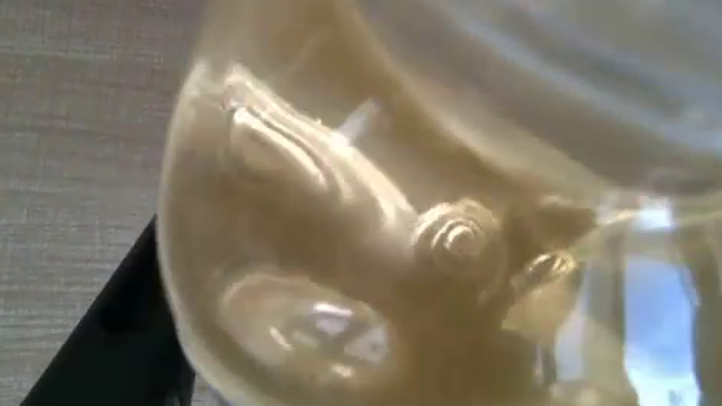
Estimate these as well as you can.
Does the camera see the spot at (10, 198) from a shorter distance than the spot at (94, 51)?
Yes.
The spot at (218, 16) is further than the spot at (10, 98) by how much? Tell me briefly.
Something like 1.4 inches.
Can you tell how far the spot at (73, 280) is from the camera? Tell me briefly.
Roughly 6.0 inches.
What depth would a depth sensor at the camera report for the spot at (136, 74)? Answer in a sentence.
That's 7.4 inches.
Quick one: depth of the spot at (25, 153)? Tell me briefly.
6.4 inches.
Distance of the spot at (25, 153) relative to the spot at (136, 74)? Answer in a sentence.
I'd say 2.0 inches.
